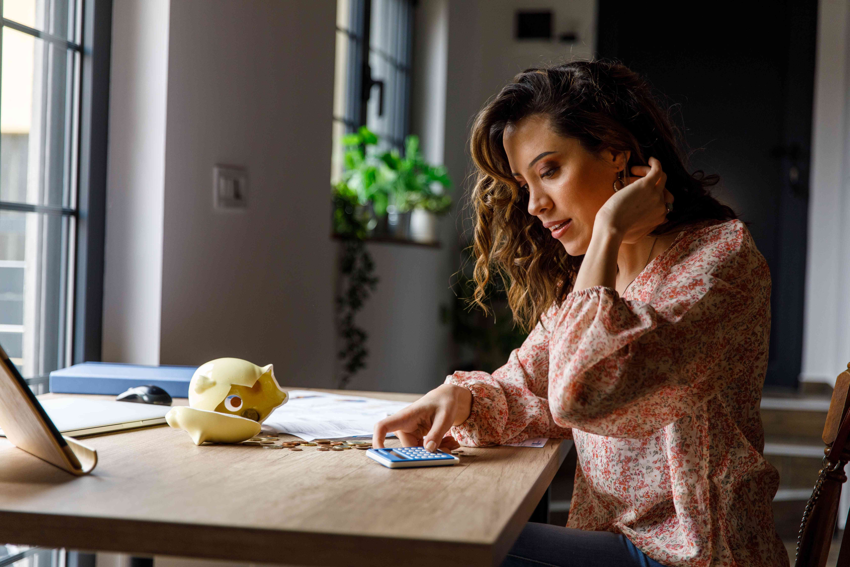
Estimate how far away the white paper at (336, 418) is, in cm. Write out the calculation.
Endpoints: (262, 427), (409, 403)
True span ≈ 24.9 cm
Span in the image = √((409 - 262)² + (427 - 403)²) = 149 px
Focal length ≈ 740 px
Depth = focal length · true span / span in the image = 740 · 24.9 / 149 = 123.7 cm
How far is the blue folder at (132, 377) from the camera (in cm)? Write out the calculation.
Endpoints: (48, 376), (189, 381)
True span ≈ 26.1 cm
Span in the image = √((189 - 48)² + (381 - 376)²) = 141 px
Depth = focal length · true span / span in the image = 740 · 26.1 / 141 = 137.0 cm
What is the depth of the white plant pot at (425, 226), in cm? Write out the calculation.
Endpoints: (423, 209), (423, 243)
True span ≈ 17.7 cm
Span in the image = 243 - 209 = 34 px
Depth = focal length · true span / span in the image = 740 · 17.7 / 34 = 385.2 cm
